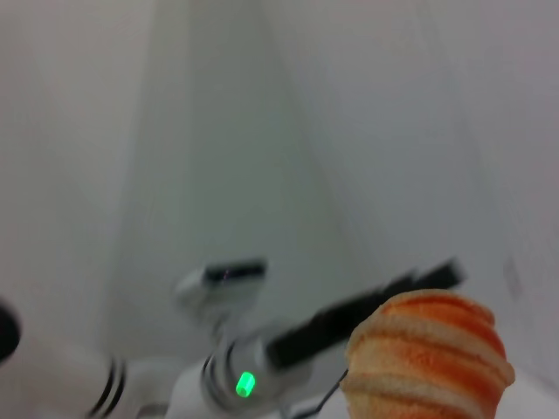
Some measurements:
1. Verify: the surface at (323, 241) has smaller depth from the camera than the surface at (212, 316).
No.
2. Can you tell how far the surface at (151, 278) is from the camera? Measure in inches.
35.5 inches.
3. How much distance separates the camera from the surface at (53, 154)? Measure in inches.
32.7 inches.
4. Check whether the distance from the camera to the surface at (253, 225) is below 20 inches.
No.
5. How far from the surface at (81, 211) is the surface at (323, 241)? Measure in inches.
16.9 inches.
